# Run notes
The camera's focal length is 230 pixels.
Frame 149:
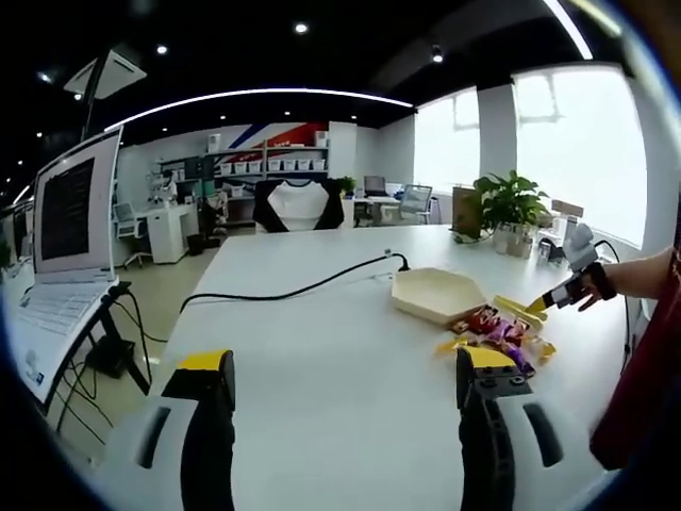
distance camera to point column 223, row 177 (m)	4.08
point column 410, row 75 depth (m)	2.53
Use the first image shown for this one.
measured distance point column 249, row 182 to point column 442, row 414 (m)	4.94
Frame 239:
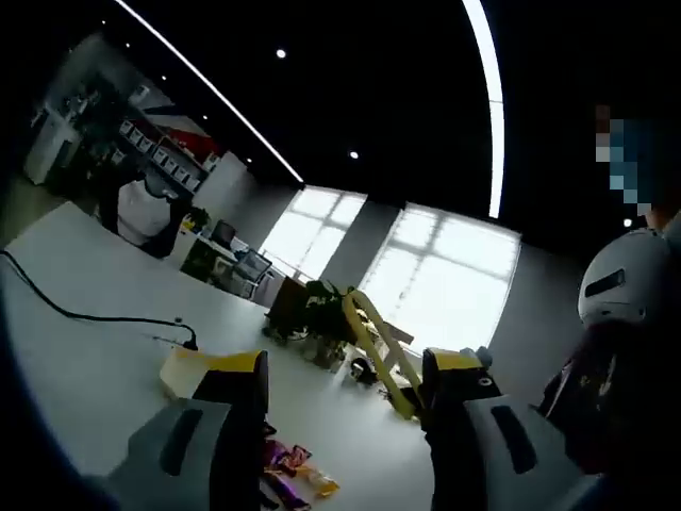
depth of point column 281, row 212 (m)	4.26
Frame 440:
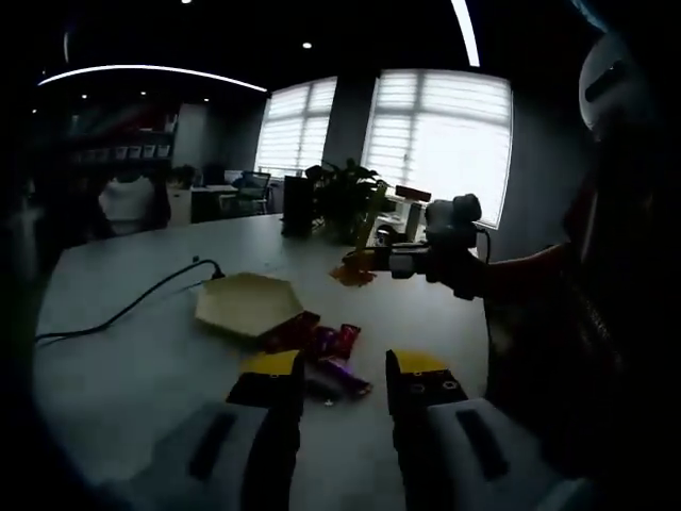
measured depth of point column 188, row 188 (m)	2.12
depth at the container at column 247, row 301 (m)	0.42
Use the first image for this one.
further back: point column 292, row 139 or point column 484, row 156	point column 292, row 139
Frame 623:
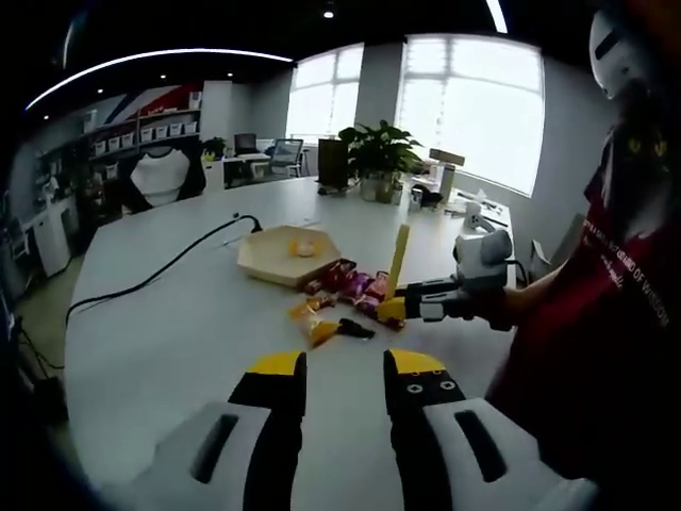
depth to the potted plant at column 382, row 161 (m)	0.91
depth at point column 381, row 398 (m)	0.21
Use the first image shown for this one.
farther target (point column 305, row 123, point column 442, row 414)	point column 305, row 123
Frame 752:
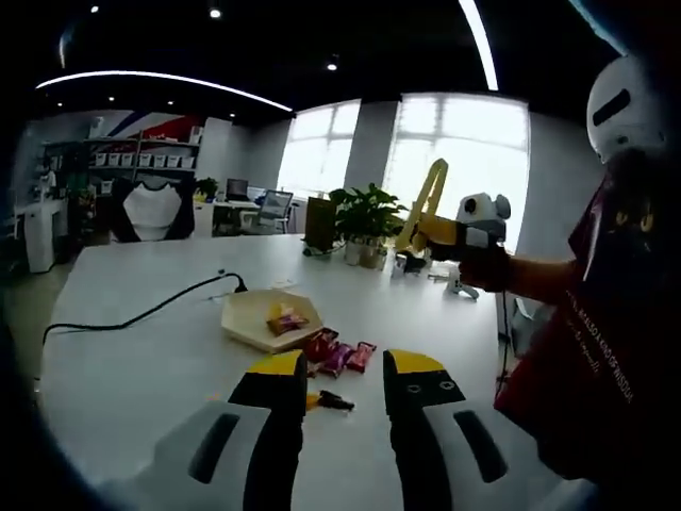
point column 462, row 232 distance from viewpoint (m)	0.23
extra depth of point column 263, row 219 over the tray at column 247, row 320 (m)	2.33
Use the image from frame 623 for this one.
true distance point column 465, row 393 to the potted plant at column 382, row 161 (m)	0.90
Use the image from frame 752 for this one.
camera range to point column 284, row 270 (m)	0.74
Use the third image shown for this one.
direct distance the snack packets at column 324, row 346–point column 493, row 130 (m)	2.55
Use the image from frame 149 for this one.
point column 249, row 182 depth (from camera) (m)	4.29
